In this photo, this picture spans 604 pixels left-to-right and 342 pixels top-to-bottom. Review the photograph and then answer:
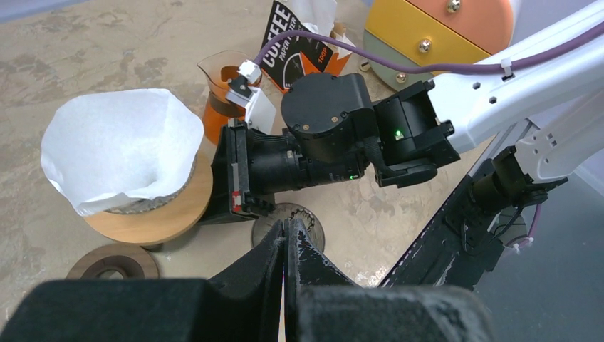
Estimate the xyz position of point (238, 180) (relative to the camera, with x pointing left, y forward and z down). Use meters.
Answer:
(0.066, 0.296, 0.006)

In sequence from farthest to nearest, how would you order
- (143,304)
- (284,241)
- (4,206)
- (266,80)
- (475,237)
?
(266,80), (475,237), (4,206), (284,241), (143,304)

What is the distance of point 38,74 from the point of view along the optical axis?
463 millimetres

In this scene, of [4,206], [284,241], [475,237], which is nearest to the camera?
[284,241]

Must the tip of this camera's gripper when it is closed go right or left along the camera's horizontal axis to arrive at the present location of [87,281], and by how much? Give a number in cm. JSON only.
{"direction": "left", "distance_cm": 1.8}

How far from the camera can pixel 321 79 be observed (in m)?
0.24

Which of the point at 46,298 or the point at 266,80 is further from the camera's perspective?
the point at 266,80

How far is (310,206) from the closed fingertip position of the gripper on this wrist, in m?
0.33

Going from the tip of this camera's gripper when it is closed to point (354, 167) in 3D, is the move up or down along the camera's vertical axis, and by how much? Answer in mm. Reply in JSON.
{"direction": "up", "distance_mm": 31}

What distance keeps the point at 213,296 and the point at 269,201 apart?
0.994 ft

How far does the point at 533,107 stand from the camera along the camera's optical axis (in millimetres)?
240

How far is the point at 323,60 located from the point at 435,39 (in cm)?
19.8

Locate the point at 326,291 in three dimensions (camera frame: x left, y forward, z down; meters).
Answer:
(-0.002, 0.034, 0.013)

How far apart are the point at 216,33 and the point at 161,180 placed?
1.535ft

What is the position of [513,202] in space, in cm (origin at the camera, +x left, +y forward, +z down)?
(-32.7, 48.0, 4.6)

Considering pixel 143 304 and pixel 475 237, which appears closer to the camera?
pixel 143 304

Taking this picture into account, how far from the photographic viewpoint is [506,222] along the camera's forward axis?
543 millimetres

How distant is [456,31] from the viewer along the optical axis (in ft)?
1.59

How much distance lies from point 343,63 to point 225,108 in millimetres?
206

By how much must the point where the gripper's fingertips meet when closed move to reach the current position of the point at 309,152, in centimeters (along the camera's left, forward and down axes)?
(-1.0, 10.6, -4.2)

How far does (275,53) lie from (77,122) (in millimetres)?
371

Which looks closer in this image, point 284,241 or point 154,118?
point 284,241

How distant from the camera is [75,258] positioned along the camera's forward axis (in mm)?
369

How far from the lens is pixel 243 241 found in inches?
16.90

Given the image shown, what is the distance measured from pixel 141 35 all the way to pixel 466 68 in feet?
1.78

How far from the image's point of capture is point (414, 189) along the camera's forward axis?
1.789ft

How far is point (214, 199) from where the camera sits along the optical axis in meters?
0.32
